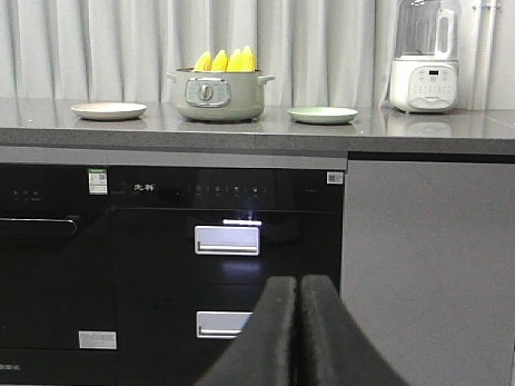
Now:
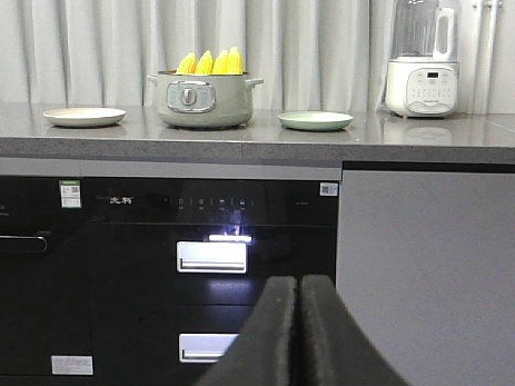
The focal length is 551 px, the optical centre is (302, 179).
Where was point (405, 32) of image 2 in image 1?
[408, 32]
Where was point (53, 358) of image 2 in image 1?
[80, 333]
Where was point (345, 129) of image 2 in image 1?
[350, 123]
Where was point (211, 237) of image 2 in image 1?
[226, 222]
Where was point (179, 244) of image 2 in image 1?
[197, 228]
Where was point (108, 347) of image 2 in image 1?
[130, 324]
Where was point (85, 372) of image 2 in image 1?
[109, 346]
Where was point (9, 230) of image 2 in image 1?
[41, 215]
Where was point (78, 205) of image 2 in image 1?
[104, 191]
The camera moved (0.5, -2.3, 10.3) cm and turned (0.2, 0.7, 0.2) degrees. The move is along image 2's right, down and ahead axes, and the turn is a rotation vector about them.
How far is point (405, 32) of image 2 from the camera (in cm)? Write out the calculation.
Match in image 1: (408, 32)
Lens distortion: small
With the camera's turn undone = (408, 32) rotated by (-0.2, -0.7, -0.2) degrees = (400, 34)
Parallax in x = 400 - 405 = -5 px, too small to triangulate
Depth by eye: about 176.3 cm
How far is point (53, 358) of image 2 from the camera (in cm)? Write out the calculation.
Match in image 1: (80, 333)
Lens distortion: small
With the camera's turn undone = (80, 333) rotated by (-0.2, -0.7, -0.2) degrees = (72, 337)
Parallax in y = 337 - 358 = -21 px
Pixels from centre = 337 - 179 = 158 px
Depth = (focal length * move down - pixels from centre * move ahead) / parallax = (551 * (-2.3) - 158 * 10.3) / (-21) = (-1267.3 - 1627.4) / (-21) = -2894.7 / (-21) = 137.8 cm
